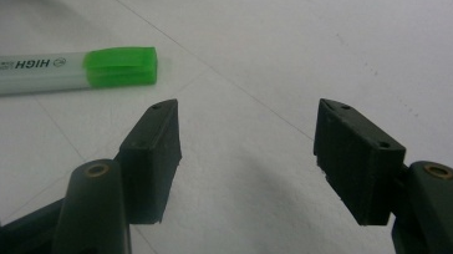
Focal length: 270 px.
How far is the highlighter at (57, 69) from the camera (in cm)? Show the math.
Physical size ≈ 2.2 cm
Opposite edges: (57, 54), (59, 90)
Size in pixels = √((59 − 57)² + (90 − 54)²) = 36 px
Distance = focal length × physical size ÷ size in pixels = 270 × 2.2 ÷ 36 = 16.5 cm
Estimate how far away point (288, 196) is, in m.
0.130
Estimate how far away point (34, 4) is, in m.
0.221
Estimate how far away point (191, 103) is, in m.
0.162
